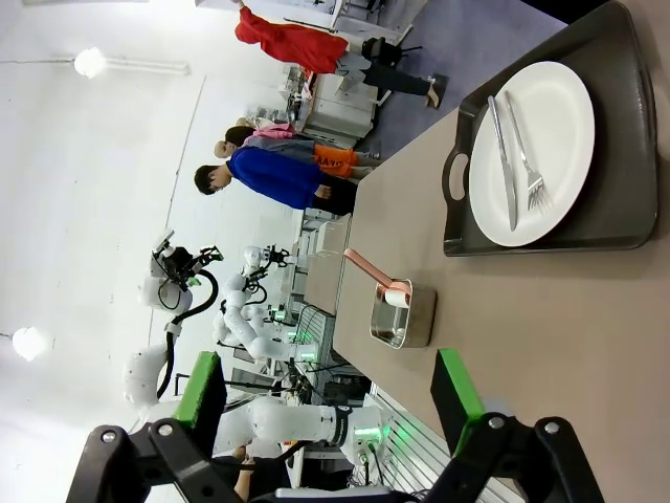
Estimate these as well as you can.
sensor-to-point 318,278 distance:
2.7 meters
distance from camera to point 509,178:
0.5 meters
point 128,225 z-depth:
4.3 meters
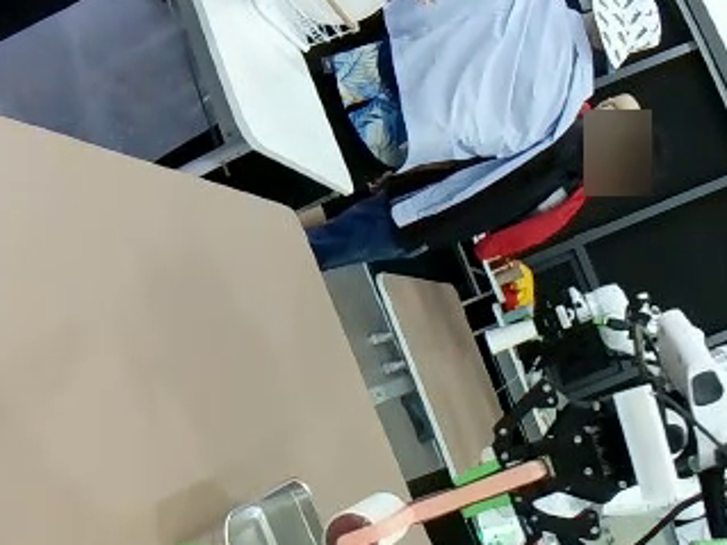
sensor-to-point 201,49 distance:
1.3 meters
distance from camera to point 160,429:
0.6 meters
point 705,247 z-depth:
4.1 meters
